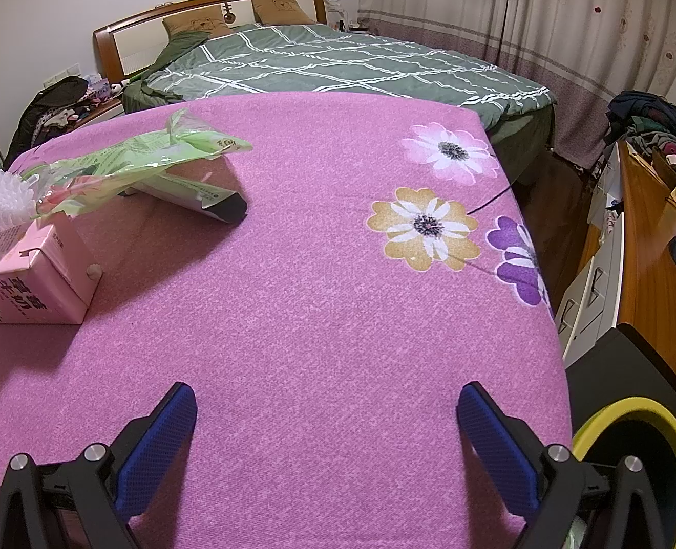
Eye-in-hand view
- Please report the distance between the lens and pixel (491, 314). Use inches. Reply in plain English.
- The camera is separated from pixel (491, 314) by 5.3 in.
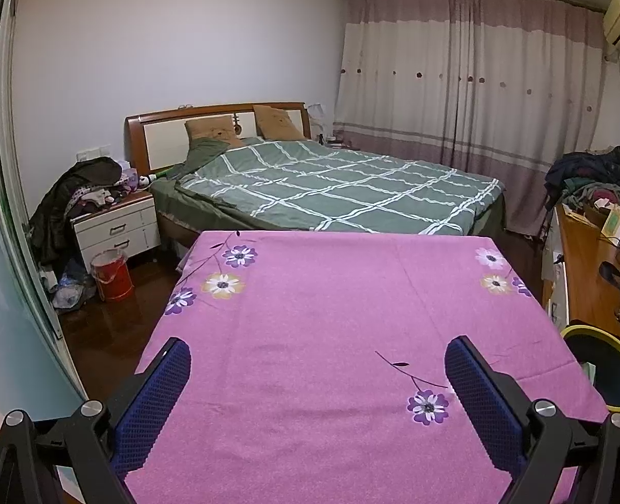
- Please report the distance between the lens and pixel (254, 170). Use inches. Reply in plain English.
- The camera is separated from pixel (254, 170) by 84.5 in.
